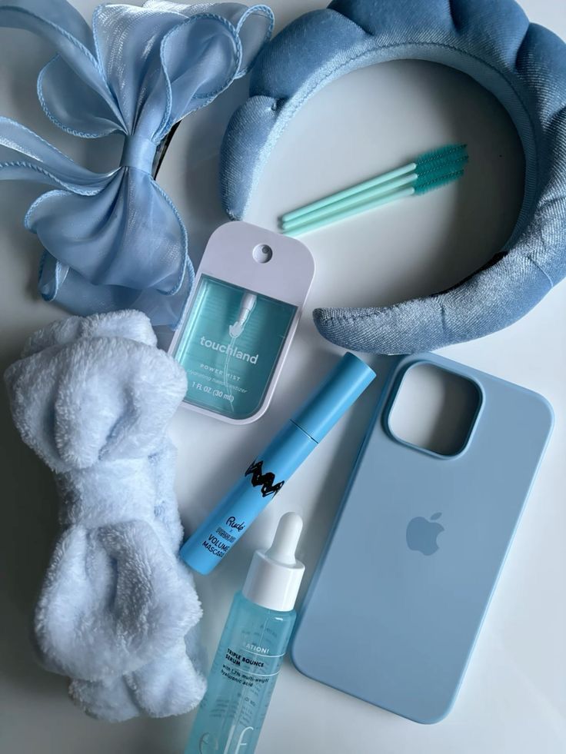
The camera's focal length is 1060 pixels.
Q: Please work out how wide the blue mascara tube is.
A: 1.6cm.
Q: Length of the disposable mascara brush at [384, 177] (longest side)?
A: 9.4cm.
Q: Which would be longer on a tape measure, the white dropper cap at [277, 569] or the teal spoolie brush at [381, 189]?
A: The teal spoolie brush.
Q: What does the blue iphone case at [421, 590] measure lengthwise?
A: 16.2cm.
